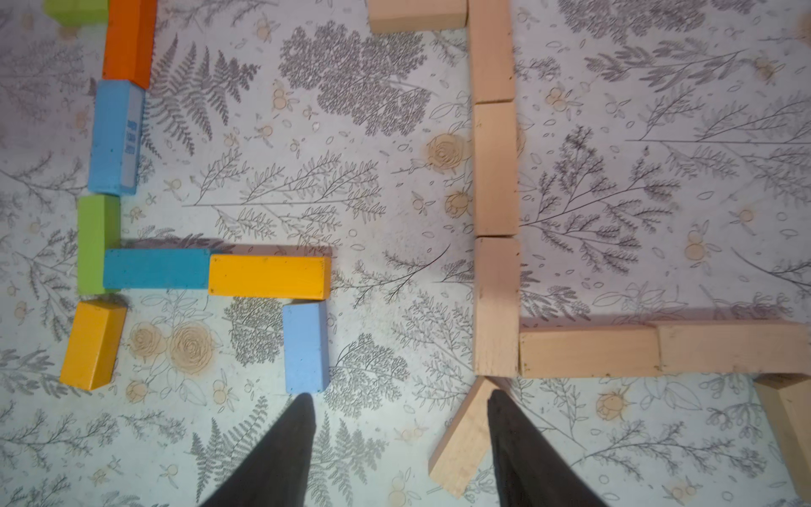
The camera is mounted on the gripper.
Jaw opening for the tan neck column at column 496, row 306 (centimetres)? 3.1 cm wide.
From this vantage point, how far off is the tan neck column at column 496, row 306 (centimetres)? Approximately 19.8 cm.
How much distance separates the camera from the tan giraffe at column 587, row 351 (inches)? 7.6 in.
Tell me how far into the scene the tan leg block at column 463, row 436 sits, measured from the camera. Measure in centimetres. It's 19.8 cm away.
